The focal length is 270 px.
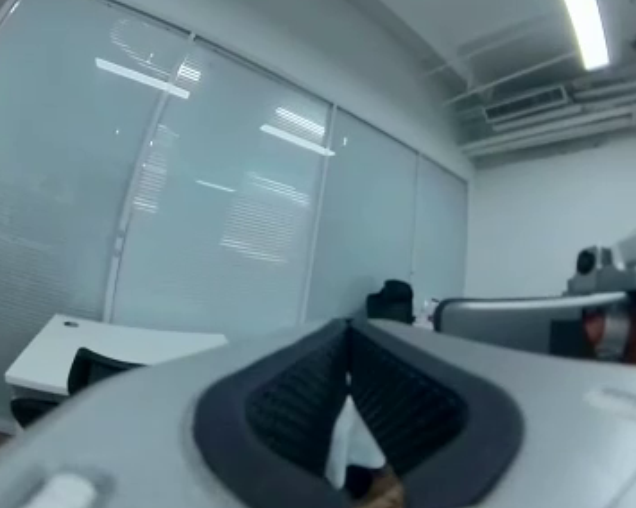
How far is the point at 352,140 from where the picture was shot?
2018 millimetres

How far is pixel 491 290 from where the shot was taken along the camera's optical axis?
2886mm

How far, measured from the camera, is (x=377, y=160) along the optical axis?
219.2 centimetres

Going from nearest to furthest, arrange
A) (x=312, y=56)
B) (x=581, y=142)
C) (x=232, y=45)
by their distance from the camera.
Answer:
(x=232, y=45)
(x=312, y=56)
(x=581, y=142)

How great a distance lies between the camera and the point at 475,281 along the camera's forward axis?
3.052 metres

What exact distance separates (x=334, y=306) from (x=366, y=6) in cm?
274.0

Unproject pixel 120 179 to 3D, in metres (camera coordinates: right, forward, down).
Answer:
(-0.992, 1.156, -0.327)

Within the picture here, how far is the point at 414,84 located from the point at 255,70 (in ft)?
6.108

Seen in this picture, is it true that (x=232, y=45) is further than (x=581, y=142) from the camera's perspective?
No

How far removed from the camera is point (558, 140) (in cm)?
228.1

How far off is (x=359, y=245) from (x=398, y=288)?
19.04 inches

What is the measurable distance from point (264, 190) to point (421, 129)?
192.3 cm

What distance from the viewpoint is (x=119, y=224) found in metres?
1.177

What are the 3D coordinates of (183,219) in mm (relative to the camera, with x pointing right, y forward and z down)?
(-724, 1374, -166)

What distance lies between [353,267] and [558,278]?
2225 mm

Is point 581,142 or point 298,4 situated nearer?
point 298,4

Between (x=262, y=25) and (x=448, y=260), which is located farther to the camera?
(x=448, y=260)

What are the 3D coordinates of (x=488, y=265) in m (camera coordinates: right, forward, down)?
(2.020, 2.948, 0.210)

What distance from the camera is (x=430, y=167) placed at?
2.620 metres

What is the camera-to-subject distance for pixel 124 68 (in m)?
1.058

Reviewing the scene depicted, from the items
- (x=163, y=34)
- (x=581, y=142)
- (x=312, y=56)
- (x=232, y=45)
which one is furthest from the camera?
(x=581, y=142)

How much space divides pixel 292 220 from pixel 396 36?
7.507ft

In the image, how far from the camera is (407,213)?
2461mm
